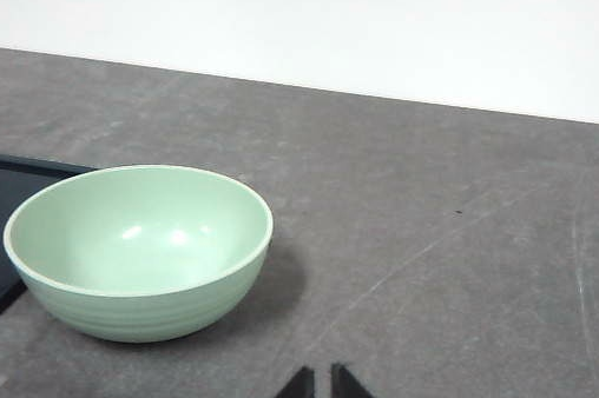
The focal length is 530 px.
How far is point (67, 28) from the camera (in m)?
0.690
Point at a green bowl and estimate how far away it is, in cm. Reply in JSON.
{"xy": [138, 252], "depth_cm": 35.5}
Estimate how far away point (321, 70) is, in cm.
68.6
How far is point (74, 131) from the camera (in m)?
0.511
